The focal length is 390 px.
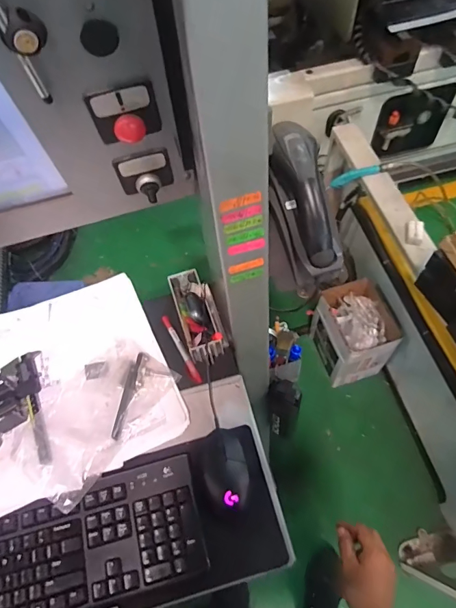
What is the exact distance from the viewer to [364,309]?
1504 mm

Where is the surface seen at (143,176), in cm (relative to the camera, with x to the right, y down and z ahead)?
(-9.5, -14.4, 44.1)

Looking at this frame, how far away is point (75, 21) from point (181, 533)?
0.545 m

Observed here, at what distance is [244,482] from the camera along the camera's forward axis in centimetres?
52.6

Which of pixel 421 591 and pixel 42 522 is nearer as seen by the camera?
pixel 42 522

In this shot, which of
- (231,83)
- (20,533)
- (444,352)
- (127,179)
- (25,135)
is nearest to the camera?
(231,83)

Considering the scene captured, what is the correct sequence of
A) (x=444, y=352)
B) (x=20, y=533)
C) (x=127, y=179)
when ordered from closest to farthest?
(x=127, y=179)
(x=20, y=533)
(x=444, y=352)

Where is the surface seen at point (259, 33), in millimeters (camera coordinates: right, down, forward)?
(22, -193, 279)

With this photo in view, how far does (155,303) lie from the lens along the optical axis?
696mm

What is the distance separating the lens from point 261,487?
0.538 meters

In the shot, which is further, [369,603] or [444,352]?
[444,352]

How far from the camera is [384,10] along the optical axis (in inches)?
53.43

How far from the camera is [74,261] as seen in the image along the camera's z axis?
2184 millimetres

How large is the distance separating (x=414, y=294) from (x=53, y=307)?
98.0cm

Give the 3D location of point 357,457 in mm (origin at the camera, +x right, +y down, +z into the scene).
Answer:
(512, 607, 1557)

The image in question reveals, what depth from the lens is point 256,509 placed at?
0.523 m

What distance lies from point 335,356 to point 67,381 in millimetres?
1134

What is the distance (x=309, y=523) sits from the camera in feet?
4.636

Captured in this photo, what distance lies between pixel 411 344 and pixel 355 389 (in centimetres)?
32.7

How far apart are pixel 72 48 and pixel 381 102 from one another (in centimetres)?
159.0

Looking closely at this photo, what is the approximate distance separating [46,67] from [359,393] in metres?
1.618

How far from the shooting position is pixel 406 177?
1.922 metres

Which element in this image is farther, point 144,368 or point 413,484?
point 413,484
